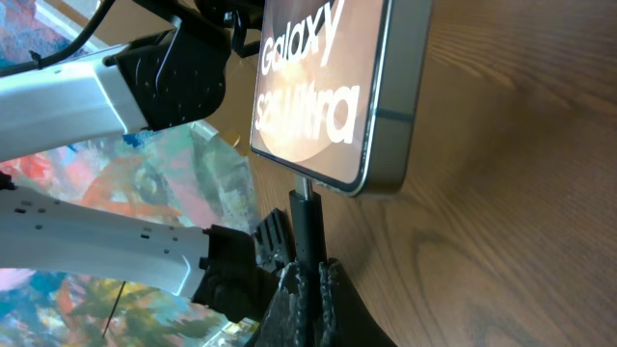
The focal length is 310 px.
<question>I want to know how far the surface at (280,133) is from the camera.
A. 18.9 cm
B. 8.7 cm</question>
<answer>B</answer>
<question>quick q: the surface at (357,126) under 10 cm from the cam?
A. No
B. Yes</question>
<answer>B</answer>
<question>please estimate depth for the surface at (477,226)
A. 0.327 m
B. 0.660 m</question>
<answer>A</answer>
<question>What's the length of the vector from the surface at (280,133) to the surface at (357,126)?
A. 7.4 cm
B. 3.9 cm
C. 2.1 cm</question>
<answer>B</answer>
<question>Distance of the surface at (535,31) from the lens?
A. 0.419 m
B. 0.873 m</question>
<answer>A</answer>
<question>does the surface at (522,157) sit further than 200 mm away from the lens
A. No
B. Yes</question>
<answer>B</answer>
